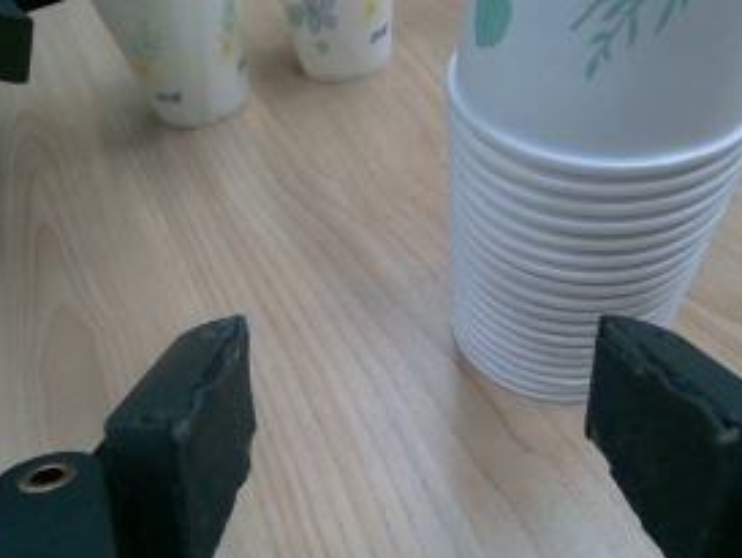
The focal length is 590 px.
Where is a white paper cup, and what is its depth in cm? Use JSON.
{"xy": [341, 28], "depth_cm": 29.8}
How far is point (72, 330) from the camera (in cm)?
23.6
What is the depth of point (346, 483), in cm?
18.3
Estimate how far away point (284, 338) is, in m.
0.220
